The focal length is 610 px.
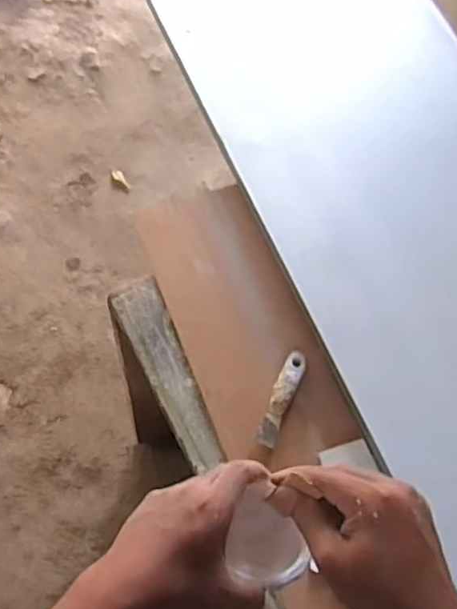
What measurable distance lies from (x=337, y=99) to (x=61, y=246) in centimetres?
95.8

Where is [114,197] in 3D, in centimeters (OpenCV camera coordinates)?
(-34.2, -30.9, 187.2)

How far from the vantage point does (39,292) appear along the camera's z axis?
1706mm

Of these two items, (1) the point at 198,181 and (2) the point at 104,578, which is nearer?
(2) the point at 104,578

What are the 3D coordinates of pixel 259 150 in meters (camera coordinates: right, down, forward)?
(0.047, -0.245, 1.071)

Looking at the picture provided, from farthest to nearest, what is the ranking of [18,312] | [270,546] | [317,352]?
[18,312], [317,352], [270,546]

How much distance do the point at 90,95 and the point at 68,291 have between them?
699mm

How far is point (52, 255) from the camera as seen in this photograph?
1773 mm

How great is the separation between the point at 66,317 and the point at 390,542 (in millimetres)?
1409

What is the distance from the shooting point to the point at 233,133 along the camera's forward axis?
3.543 feet

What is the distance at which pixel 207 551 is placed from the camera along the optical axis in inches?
17.28

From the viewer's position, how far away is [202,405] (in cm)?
87.6

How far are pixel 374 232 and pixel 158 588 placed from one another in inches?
28.86

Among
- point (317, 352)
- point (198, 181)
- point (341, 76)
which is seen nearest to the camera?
point (317, 352)

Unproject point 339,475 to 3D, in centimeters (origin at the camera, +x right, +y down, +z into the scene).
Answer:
(8.0, 12.4, 43.6)

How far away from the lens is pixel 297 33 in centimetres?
121.0

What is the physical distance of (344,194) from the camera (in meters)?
1.042

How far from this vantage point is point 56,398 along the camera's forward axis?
157.6 centimetres

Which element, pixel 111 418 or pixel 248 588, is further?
pixel 111 418

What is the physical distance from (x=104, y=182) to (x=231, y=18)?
81.5cm

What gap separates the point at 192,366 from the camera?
2.967 ft

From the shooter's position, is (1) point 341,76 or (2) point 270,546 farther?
(1) point 341,76

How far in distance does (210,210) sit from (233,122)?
0.602ft
